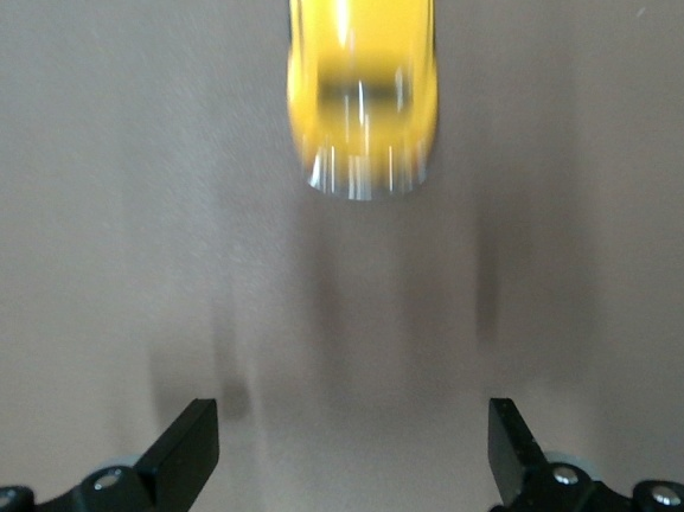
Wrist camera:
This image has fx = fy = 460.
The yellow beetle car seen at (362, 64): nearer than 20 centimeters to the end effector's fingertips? Yes.
